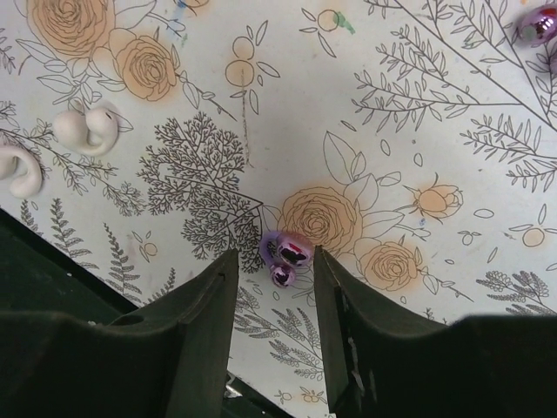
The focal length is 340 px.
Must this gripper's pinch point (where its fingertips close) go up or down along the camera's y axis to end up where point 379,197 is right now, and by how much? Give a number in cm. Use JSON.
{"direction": "up", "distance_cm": 2.6}

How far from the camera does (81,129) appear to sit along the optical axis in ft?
0.51

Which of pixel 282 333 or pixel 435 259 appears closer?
pixel 435 259

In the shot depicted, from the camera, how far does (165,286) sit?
191 mm

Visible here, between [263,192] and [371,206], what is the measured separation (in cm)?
5.1

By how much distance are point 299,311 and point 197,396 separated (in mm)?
112

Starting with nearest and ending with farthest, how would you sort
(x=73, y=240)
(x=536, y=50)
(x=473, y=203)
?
(x=536, y=50) < (x=473, y=203) < (x=73, y=240)

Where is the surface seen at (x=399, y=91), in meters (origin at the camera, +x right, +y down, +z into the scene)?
(0.051, -0.050, 0.142)

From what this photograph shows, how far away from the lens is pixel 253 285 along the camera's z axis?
0.18m

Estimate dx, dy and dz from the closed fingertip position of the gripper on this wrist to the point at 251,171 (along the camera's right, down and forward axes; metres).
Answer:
(-0.011, -0.038, 0.013)

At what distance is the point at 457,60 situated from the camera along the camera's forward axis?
13.5cm

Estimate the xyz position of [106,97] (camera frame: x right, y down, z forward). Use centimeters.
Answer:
(-8.1, -5.4, 15.9)

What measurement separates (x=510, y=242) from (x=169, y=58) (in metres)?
0.18

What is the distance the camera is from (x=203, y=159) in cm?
16.3

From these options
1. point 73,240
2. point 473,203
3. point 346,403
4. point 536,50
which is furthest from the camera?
point 73,240

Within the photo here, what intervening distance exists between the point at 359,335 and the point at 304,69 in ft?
0.38

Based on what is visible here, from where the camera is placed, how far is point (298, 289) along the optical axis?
180 mm

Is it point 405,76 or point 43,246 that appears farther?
point 43,246

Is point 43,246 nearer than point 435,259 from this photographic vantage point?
No

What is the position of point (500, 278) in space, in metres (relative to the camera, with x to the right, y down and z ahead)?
(0.107, 0.032, 0.163)

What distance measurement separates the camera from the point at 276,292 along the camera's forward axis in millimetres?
183

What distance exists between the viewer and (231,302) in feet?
0.42

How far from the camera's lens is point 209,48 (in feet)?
0.48

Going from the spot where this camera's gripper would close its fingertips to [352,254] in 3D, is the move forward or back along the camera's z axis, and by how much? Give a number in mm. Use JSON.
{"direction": "forward", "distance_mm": 20}

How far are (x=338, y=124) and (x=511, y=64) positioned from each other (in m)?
0.07

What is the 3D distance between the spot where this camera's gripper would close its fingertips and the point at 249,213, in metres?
0.03

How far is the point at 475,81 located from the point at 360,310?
11.2 centimetres
